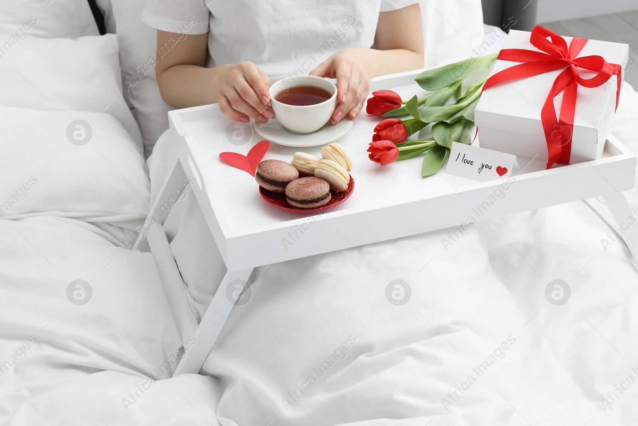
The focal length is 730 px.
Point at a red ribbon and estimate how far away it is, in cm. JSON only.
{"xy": [561, 82], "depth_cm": 103.7}
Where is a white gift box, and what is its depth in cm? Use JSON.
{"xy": [529, 98], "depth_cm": 105.2}
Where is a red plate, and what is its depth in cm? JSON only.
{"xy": [284, 204], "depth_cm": 100.5}
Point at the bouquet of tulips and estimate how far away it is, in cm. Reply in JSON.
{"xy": [427, 115], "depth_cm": 112.7}
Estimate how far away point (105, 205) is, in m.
1.31
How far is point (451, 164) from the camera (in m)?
1.06
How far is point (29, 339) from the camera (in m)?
1.08
